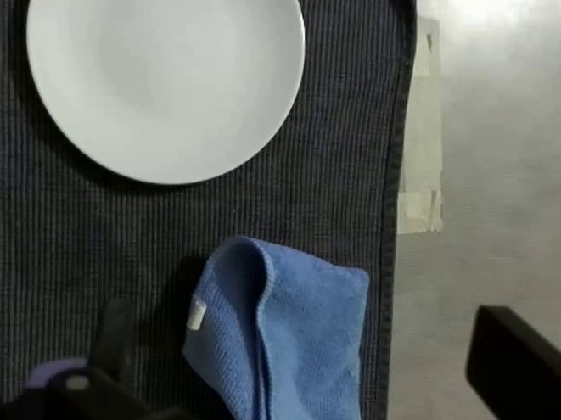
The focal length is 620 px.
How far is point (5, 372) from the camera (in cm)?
31.7
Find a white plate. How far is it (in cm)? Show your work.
Position in the image: (167, 25)
Endpoints: (30, 65), (302, 65)
Size in the image = 302 - 30 = 272 px
Physical size ≈ 13.7 cm
Depth = focal length * physical size / size in the image = 620 * 13.7 / 272 = 31.2 cm
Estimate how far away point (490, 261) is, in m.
0.366
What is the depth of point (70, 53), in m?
0.305
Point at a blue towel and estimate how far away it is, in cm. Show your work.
Position in the image: (277, 316)
Endpoints: (183, 350), (357, 352)
Size in the image = sqrt((357 - 183)^2 + (352 - 350)^2) = 174 px
Physical size ≈ 9.1 cm
Depth = focal length * physical size / size in the image = 620 * 9.1 / 174 = 32.4 cm
